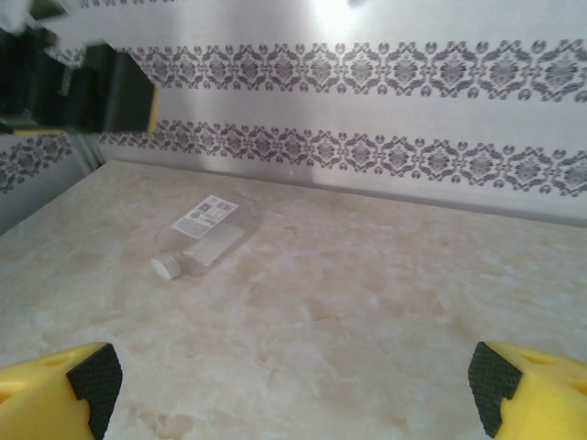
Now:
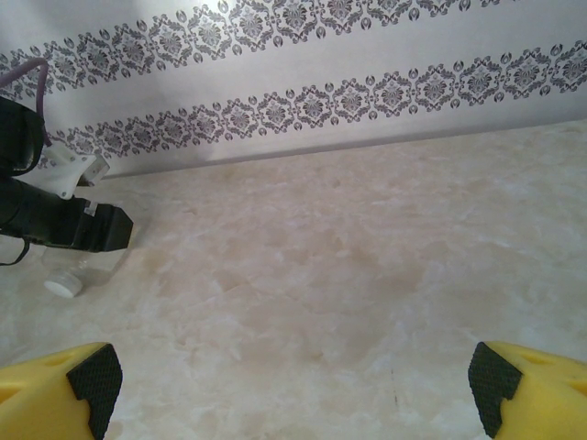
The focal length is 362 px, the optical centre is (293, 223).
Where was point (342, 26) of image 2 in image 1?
[498, 91]
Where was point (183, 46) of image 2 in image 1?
[332, 75]
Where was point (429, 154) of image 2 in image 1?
[553, 240]
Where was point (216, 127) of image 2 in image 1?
[335, 155]
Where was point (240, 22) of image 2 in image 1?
[395, 66]
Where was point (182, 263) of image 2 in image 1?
[275, 279]
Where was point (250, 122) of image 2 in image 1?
[370, 159]
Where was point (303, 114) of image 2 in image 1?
[425, 164]
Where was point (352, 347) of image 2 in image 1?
[440, 425]
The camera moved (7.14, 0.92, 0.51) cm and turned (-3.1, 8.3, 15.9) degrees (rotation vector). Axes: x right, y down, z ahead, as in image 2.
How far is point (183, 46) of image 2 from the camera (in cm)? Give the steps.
Match in image 1: (332, 75)
Lens distortion: small
Without the rotation = (332, 75) rotated by (3.1, -8.3, -15.9) degrees = (234, 53)
Disparity in x = 234 - 183 = 51 px
Pixels from centre = 234 - 293 = -59 px
Depth = (focal length × move right - pixels from centre × move ahead) / disparity = (362 × 7.14 - (-59) × 0.51) / 51 = (2584.68 - (-30.09)) / 51 = 2614.77 / 51 = 51.3 cm
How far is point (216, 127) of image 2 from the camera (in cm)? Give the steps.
Match in image 1: (335, 155)
Lens distortion: small
Without the rotation = (335, 155) rotated by (3.1, -8.3, -15.9) degrees = (260, 133)
Disparity in x = 260 - 216 = 44 px
Pixels from centre = 260 - 293 = -33 px
Depth = (focal length × move right - pixels from centre × move ahead) / disparity = (362 × 7.14 - (-33) × 0.51) / 44 = (2584.68 - (-16.83)) / 44 = 2601.51 / 44 = 59.1 cm
